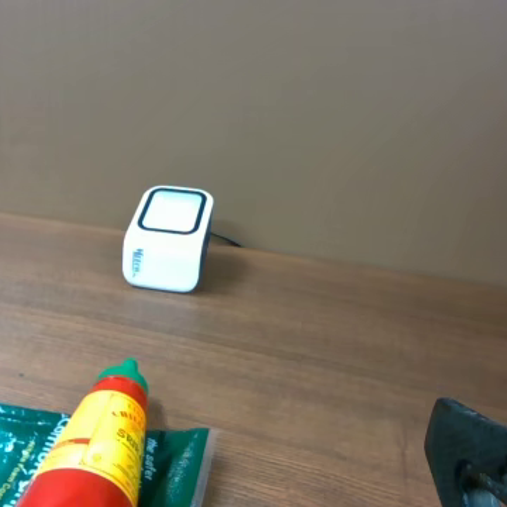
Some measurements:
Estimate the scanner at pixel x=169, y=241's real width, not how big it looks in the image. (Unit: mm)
94 millimeters
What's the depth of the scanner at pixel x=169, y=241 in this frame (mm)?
507 millimeters
